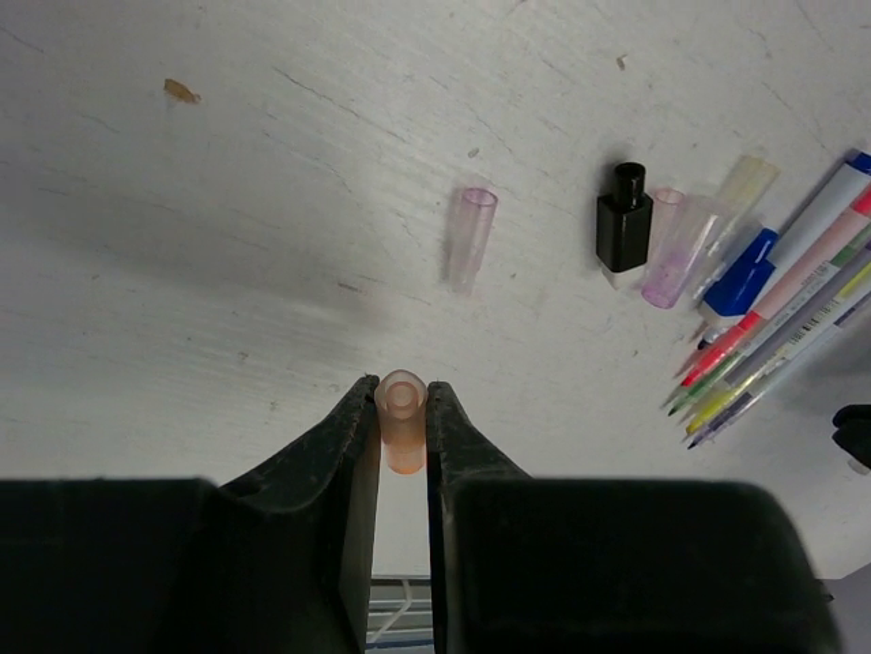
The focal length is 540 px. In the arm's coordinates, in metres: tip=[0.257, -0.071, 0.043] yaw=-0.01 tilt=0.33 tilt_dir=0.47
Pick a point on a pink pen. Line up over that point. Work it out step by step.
Pink pen: at (853, 218)
Going straight down, the gripper lands at: (406, 392)
Error right in the picture: about 0.172 m
Error up in the picture: about 0.016 m
Picture right, in the arm's axes = (cos(yaw), sin(yaw)) = (cos(-0.01), sin(-0.01)) = (1.000, -0.010)
Picture up, in the arm's axes = (-sin(yaw), cos(yaw)) = (0.010, 1.000)
Move = error right * picture right + error up * picture up = 0.172 * (1.000, -0.010) + 0.016 * (0.010, 1.000) = (0.172, 0.014) m
Target = tip + move = (0.257, -0.071) + (0.172, 0.014) = (0.429, -0.057) m
Length of the move = sqrt(0.172^2 + 0.014^2) = 0.173 m
Already lined up (within 0.02 m)? 0.173 >= 0.02, so no
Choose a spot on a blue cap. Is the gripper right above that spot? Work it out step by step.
Blue cap: at (732, 293)
Going straight down, the gripper lands at: (406, 392)
Error right in the picture: about 0.128 m
Error up in the picture: about -0.008 m (as if seen from straight overhead; perspective puts the point's pixel above the landing spot)
Picture right, in the arm's axes = (cos(yaw), sin(yaw)) = (cos(-0.01), sin(-0.01)) = (1.000, -0.010)
Picture up, in the arm's axes = (-sin(yaw), cos(yaw)) = (0.010, 1.000)
Move = error right * picture right + error up * picture up = 0.128 * (1.000, -0.010) + (-0.008) * (0.010, 1.000) = (0.128, -0.009) m
Target = tip + move = (0.257, -0.071) + (0.128, -0.009) = (0.385, -0.080) m
Length of the move = sqrt(0.128^2 + (-0.009)^2) = 0.128 m
Lined up (within 0.02 m)? 0.128 >= 0.02, so no
